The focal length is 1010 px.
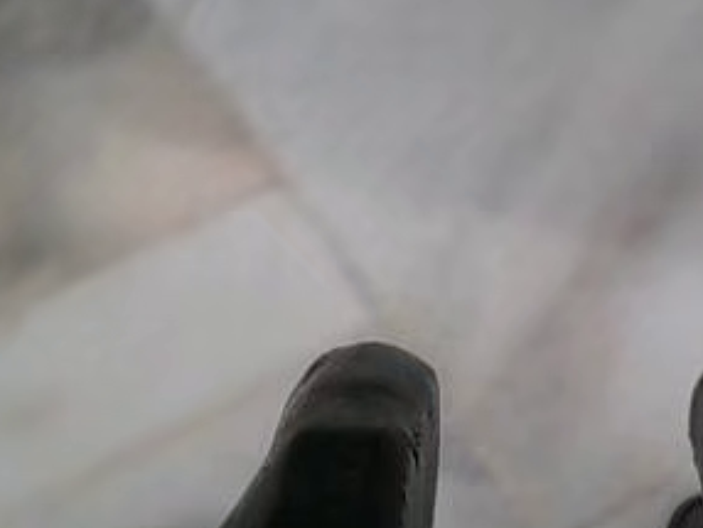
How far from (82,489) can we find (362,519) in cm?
62.6

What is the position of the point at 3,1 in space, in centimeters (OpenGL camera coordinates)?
(-22.7, 17.3, -70.8)

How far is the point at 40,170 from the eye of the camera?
2.246ft

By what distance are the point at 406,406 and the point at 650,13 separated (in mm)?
593

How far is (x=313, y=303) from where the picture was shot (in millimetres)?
638

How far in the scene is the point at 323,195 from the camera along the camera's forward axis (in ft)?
2.12

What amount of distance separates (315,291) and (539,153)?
6.56 inches

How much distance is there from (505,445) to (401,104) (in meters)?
0.23

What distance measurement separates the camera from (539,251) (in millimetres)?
614

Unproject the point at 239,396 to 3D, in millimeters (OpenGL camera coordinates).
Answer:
(-69, -85, -640)

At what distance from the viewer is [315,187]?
64.7cm

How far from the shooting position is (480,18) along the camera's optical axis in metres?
0.64

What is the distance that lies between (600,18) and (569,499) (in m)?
0.31

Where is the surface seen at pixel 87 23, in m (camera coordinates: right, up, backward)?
(-0.170, 0.157, -0.691)

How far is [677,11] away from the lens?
617 millimetres

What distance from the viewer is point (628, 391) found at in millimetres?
591

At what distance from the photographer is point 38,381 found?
2.194ft

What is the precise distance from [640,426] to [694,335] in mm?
66
